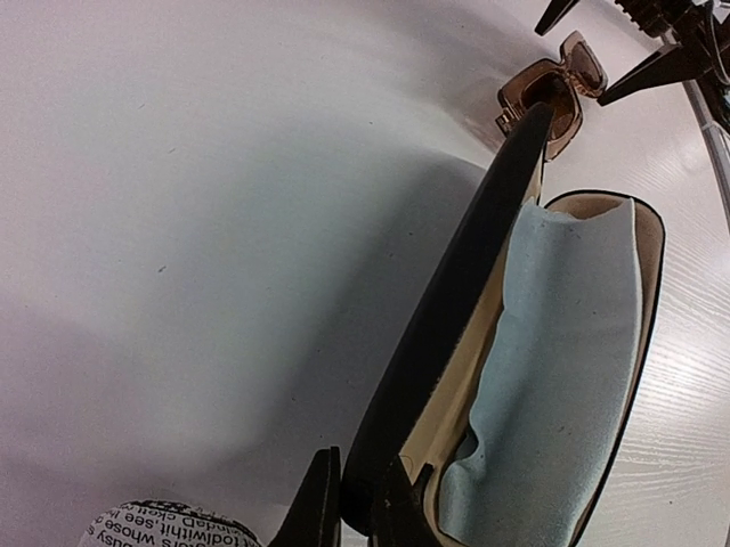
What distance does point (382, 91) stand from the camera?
179 millimetres

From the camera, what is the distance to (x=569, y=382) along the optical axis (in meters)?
0.105

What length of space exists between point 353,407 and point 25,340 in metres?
0.126

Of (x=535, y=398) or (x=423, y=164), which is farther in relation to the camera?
(x=423, y=164)

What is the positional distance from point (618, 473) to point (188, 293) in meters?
0.215

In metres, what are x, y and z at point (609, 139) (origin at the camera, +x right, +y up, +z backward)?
(0.179, 0.089, -0.222)

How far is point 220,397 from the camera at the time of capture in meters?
0.121

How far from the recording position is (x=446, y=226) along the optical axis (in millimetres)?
162

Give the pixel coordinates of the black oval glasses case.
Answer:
(456, 309)

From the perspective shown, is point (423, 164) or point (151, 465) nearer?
point (151, 465)

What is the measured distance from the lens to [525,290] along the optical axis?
0.425 ft

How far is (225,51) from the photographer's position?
167mm

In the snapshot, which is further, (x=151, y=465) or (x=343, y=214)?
(x=343, y=214)

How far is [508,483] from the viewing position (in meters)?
0.103

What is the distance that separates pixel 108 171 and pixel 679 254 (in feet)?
1.111

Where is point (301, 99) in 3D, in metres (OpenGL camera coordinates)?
(-0.024, 0.077, -0.166)

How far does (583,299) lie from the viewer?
0.114 meters

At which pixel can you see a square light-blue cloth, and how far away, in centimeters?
(558, 342), 11.5 centimeters

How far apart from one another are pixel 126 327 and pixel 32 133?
10.8cm
